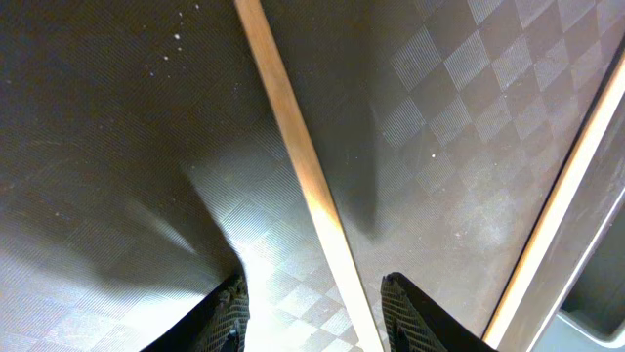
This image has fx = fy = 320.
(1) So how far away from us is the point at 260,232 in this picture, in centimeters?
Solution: 9.0 centimeters.
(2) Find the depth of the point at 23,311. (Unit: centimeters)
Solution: I'd estimate 7.5 centimeters.
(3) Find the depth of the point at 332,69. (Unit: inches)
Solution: 3.0 inches, roughly.
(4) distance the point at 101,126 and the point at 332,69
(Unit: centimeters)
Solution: Close to 5.1 centimeters.
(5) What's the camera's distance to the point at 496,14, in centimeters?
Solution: That's 8.5 centimeters.
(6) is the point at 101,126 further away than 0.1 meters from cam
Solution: nope
